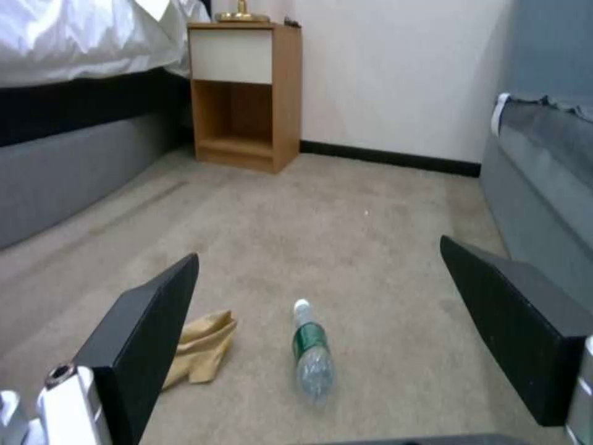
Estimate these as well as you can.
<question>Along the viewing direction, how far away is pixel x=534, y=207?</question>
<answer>0.62 m</answer>
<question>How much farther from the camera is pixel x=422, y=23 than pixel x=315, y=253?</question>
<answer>0.43 m</answer>
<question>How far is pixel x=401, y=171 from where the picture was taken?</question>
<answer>1.33 m</answer>
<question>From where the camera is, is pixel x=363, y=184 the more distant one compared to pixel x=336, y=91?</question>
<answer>No</answer>
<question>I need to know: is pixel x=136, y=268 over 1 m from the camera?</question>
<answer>No</answer>
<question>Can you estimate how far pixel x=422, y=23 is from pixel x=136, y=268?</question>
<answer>1.23 m</answer>
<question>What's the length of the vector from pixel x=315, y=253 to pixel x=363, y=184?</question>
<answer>0.49 m</answer>
